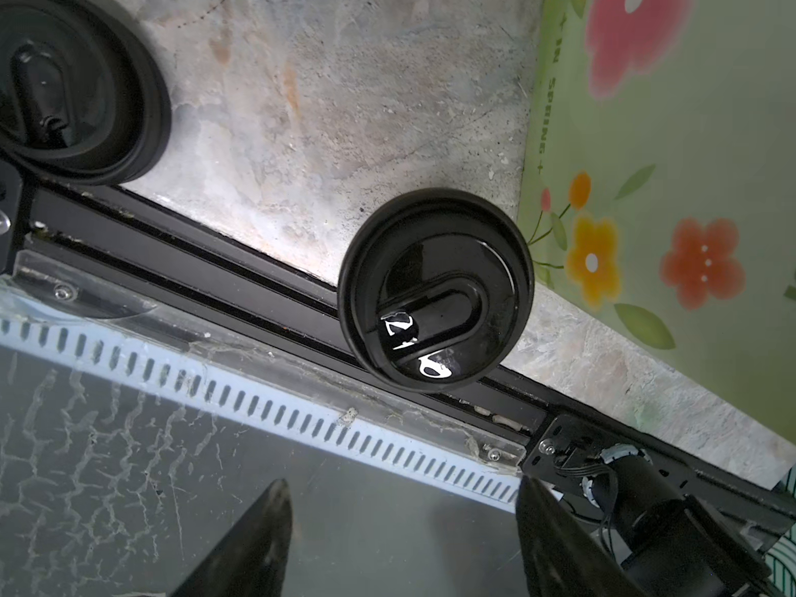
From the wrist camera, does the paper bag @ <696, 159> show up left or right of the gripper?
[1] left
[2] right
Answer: 2
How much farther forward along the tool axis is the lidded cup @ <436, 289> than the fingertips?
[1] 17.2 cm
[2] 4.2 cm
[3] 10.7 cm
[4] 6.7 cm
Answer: 4
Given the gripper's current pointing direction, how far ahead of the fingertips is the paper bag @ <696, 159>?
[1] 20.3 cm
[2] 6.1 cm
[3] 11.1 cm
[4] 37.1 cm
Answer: 2
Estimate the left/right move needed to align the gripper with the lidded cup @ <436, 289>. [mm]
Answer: Right by 14 mm.
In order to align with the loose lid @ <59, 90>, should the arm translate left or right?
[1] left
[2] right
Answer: 1
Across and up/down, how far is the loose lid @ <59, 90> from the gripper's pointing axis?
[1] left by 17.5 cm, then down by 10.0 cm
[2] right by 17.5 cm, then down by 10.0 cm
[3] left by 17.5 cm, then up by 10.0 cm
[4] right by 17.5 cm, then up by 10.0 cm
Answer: 3
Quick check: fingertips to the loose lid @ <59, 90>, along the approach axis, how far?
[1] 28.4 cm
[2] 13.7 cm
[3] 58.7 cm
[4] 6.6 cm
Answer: 2
